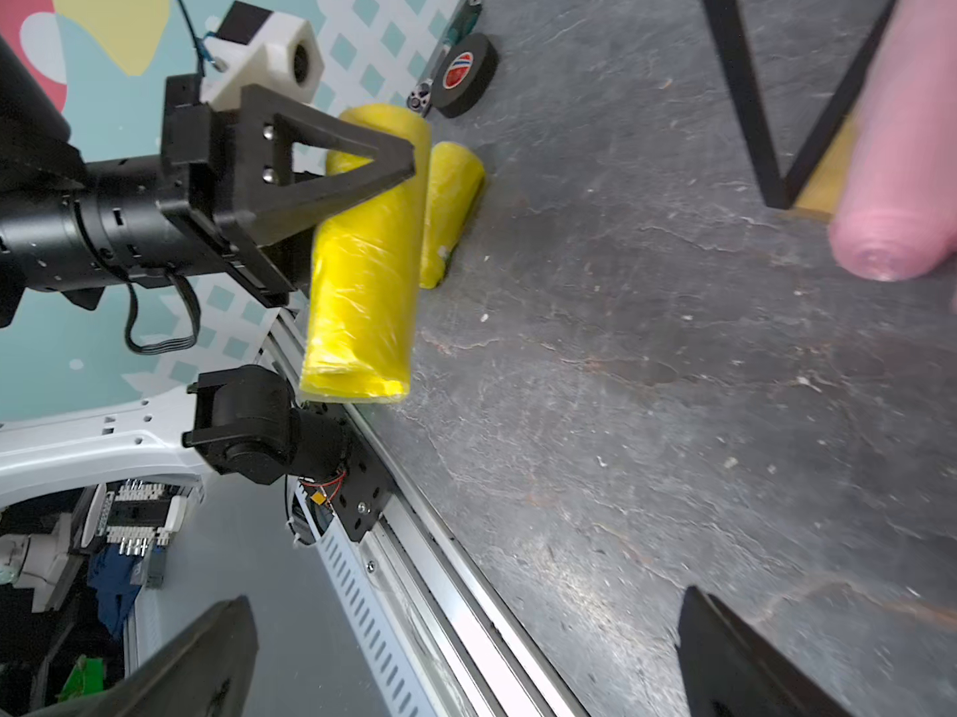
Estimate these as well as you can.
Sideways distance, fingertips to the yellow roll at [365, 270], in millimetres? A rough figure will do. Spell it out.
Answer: left by forty-four millimetres
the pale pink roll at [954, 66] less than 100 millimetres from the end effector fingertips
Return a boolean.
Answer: false
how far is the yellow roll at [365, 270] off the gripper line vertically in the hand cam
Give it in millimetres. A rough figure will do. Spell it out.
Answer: up by thirty-nine millimetres
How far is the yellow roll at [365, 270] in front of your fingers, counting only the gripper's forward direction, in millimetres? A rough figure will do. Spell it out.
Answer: one hundred thirty-eight millimetres
